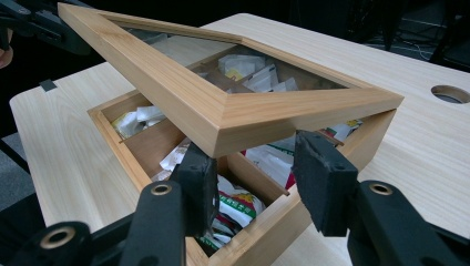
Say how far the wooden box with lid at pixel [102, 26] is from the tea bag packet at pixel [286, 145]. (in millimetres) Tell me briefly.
My estimate is 172 millimetres.
